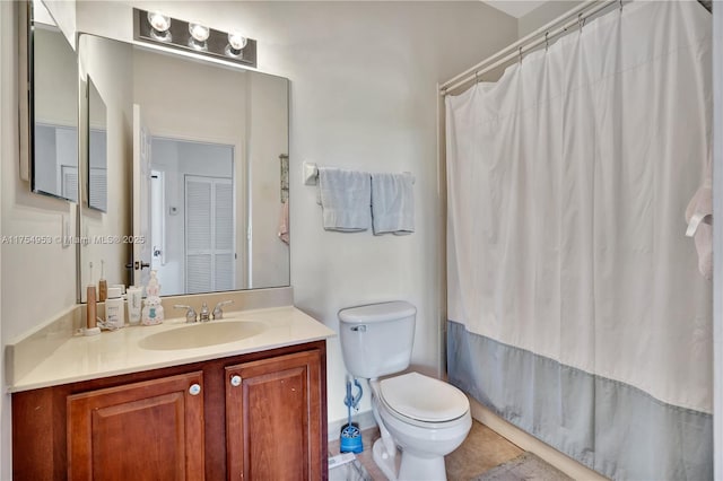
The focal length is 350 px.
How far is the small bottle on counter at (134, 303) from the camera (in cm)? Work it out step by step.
Opposite edges: (134, 286), (134, 324)
Actual size across the line of sight ≈ 15.6 cm
Size in the image = 324 - 286 = 38 px
Depth = focal length × actual size / size in the image = 350 × 15.6 / 38 = 143.7 cm
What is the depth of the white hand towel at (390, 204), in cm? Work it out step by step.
Opposite edges: (393, 173), (393, 234)
Actual size across the line of sight ≈ 34.7 cm
Size in the image = 234 - 173 = 61 px
Depth = focal length × actual size / size in the image = 350 × 34.7 / 61 = 199.1 cm
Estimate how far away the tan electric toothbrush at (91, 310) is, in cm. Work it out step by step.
Opposite edges: (92, 285), (92, 335)
Actual size across the line of sight ≈ 18.3 cm
Size in the image = 335 - 285 = 50 px
Depth = focal length × actual size / size in the image = 350 × 18.3 / 50 = 128.1 cm
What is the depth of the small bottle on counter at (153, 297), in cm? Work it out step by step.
Opposite edges: (152, 270), (152, 325)
Actual size across the line of sight ≈ 22.4 cm
Size in the image = 325 - 270 = 55 px
Depth = focal length × actual size / size in the image = 350 × 22.4 / 55 = 142.5 cm
